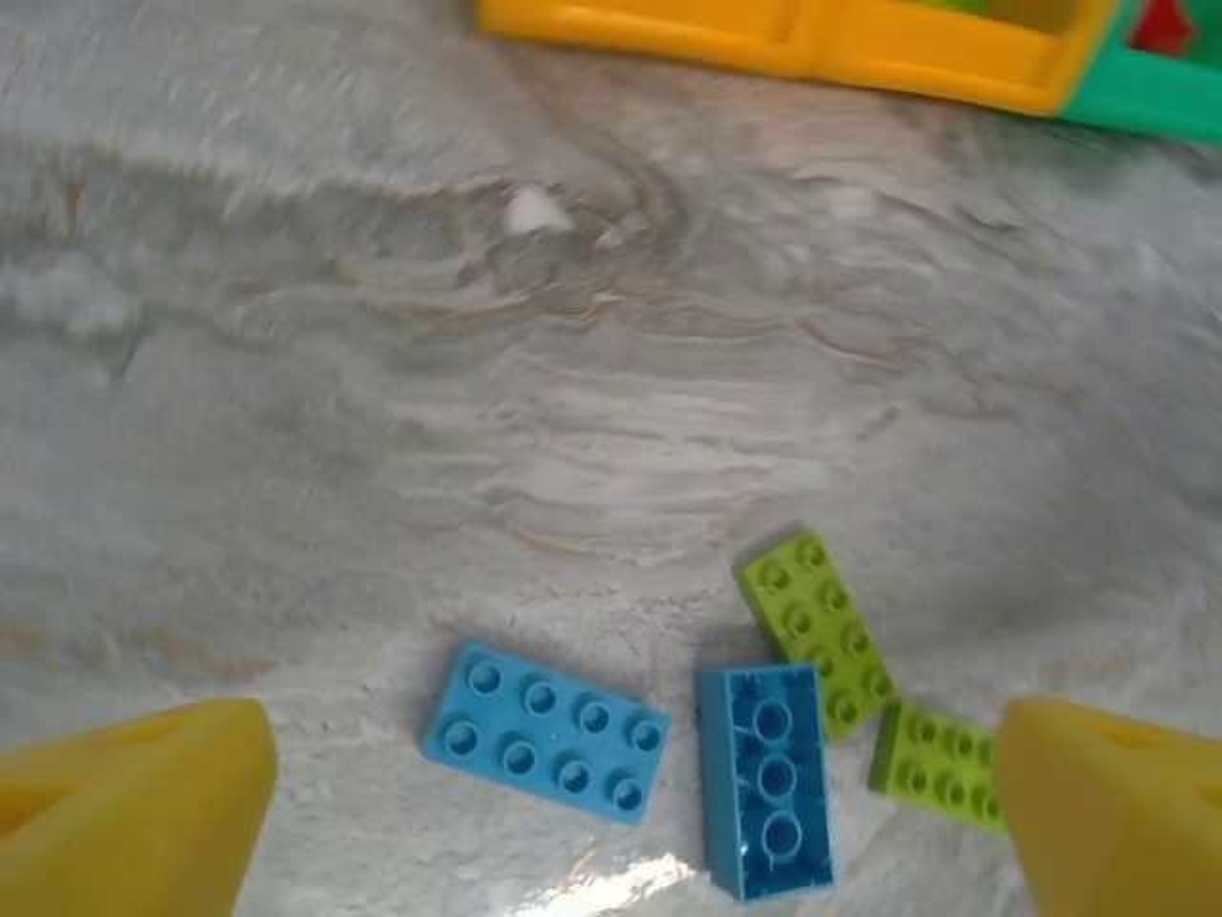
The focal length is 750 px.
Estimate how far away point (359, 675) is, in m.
0.21
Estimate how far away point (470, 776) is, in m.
0.21
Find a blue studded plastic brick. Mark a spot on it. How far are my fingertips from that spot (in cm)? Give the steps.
Where the fingertips would meet: pixel (630, 741), depth ≈ 9.3 cm
Blue studded plastic brick: pixel (516, 725), depth ≈ 20.1 cm
Forward = object depth − fingertip depth = 20.1 − 9.3 = 10.8 cm
Right of the fingertips ≈ -2.9 cm
Down from the fingertips ≈ 3.6 cm
Straight-line distance = √(forward² + right² + down²) = √(10.8² + (-2.9)² + 3.6²) = 11.7 cm
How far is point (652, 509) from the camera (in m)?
0.25
